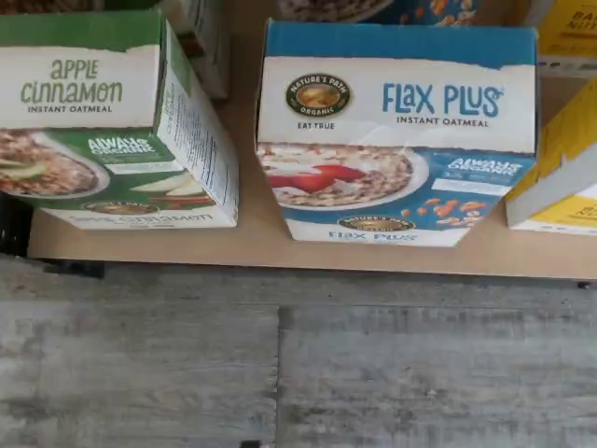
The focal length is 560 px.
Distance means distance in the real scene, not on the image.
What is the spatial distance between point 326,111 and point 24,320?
419mm

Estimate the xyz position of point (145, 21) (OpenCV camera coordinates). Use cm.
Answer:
(-7.6, -10.1, 26.9)

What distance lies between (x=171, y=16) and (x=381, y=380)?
1.109 ft

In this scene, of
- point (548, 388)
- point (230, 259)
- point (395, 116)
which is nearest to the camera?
point (395, 116)

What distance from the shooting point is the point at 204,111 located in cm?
34.2

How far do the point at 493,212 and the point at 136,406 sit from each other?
1.164ft

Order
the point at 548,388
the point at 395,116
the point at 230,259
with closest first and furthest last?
the point at 395,116
the point at 230,259
the point at 548,388

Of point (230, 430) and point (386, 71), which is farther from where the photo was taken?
point (230, 430)

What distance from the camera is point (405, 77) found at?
0.252m

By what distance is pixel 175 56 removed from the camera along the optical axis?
0.939 ft

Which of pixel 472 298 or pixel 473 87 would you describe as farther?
pixel 472 298

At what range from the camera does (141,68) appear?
26.4 centimetres

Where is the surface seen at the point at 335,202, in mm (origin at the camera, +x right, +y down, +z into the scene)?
(17, -19, 326)

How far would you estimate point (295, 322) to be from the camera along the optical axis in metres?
0.514

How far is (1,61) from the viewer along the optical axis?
0.883 ft

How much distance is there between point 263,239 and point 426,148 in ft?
0.741

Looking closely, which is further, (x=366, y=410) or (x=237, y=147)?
(x=366, y=410)

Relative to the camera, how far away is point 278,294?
51.9 cm

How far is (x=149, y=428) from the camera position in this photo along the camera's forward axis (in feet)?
1.674

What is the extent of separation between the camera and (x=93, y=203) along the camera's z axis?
1.198ft

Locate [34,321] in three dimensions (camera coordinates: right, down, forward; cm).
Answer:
(-25.6, 8.2, 53.5)

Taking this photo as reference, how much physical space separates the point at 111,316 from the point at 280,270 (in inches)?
6.47

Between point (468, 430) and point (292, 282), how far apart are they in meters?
0.200
